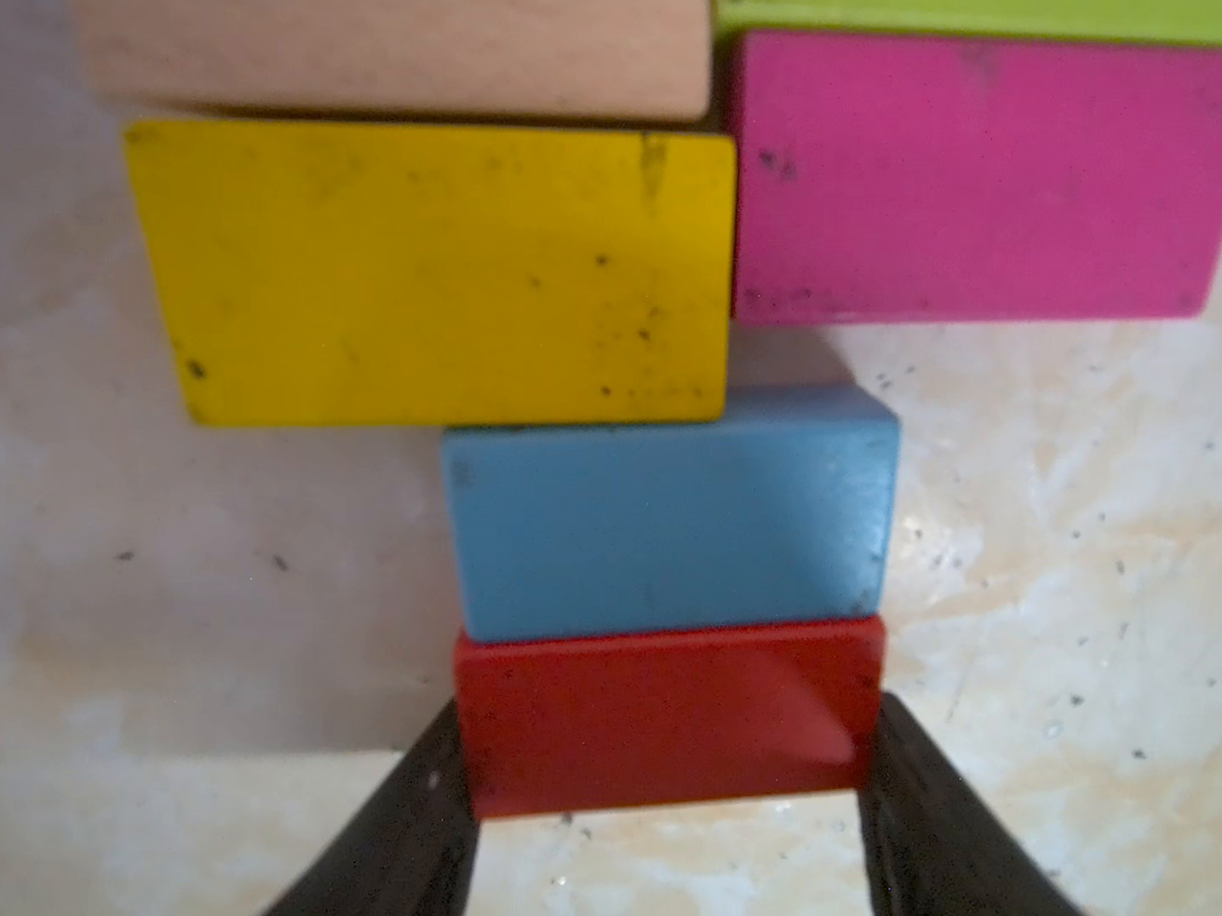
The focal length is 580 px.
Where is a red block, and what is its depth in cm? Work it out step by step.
Position in the image: (664, 747)
Edges: (460, 727), (878, 709)
Apparent size = sqrt((878 - 460)^2 + (727 - 709)^2) = 418 px
Real size: about 6.0 cm
Distance = focal length * real size / apparent size = 580 * 6.0 / 418 = 8.3 cm
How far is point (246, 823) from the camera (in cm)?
10.0
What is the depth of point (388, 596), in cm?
8.9
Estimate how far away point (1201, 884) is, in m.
0.13
